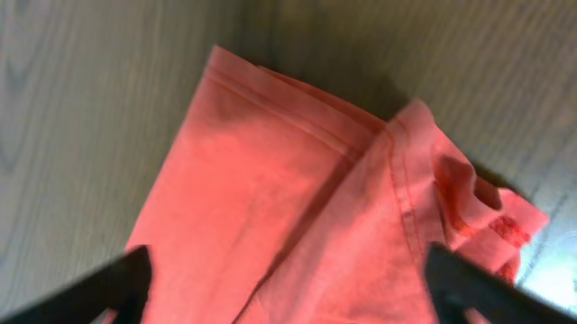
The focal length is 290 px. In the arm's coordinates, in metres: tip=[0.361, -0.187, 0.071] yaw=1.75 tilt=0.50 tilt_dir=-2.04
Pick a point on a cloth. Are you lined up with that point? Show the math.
Cloth: at (307, 193)
Going straight down, the gripper lands at: (337, 210)
Gap right in the image ≈ -0.022 m
Gap up in the image ≈ 0.004 m
Image right, in the arm's axes = (cos(yaw), sin(yaw)) = (cos(1.75), sin(1.75)) = (-0.178, 0.984)
Image up, in the arm's axes = (-sin(yaw), cos(yaw)) = (-0.984, -0.178)
Move = gap right × image right + gap up × image up = -0.022 × (-0.178, 0.984) + 0.004 × (-0.984, -0.178) = (0.000, -0.022) m
Goal = tip + move = (0.361, -0.187) + (0.000, -0.022) = (0.361, -0.209) m
Distance to move = √(0.000² + (-0.022)²) = 0.022 m
Lined up (within 0.02 m)? 0.022 ≥ 0.02, so no
